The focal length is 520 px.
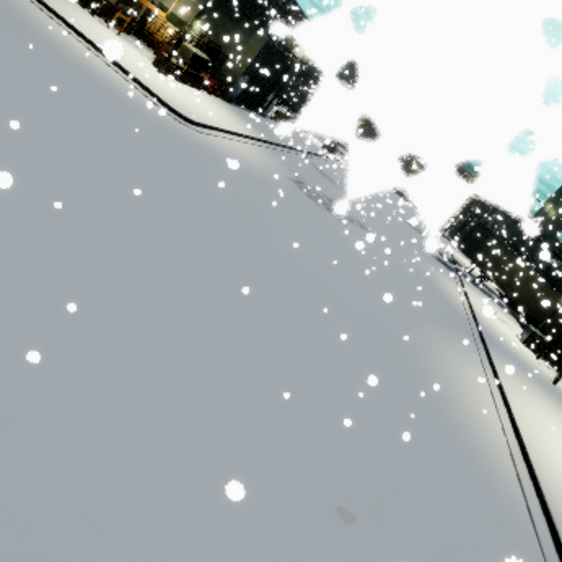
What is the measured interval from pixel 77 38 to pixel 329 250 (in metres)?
13.1

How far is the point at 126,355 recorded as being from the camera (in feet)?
23.6

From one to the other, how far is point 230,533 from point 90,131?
10.4 meters

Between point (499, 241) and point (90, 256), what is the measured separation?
118 feet

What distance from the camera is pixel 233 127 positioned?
26167 mm

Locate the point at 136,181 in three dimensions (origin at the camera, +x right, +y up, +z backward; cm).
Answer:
(-331, 238, -1230)

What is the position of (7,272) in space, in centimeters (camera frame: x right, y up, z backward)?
(-338, 17, -699)

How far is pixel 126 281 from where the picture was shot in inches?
339

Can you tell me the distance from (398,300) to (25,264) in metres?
14.8

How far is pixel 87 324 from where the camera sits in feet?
23.5

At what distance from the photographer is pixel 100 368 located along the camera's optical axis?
669 centimetres

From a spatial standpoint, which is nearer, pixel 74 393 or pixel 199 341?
pixel 74 393

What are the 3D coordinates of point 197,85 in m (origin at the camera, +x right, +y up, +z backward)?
(-4.70, 11.26, -29.06)

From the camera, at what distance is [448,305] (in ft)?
86.2

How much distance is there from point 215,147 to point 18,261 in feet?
47.9

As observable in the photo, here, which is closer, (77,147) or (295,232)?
(77,147)

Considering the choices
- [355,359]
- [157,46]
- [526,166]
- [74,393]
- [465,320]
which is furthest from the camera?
[157,46]

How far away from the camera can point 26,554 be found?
461cm

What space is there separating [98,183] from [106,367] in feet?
17.6

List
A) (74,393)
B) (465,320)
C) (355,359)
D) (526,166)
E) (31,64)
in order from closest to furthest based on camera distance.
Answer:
(526,166), (74,393), (355,359), (31,64), (465,320)

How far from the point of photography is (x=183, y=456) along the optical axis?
6439 mm

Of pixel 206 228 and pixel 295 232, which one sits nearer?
pixel 206 228

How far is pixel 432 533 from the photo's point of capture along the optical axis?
8.48 m
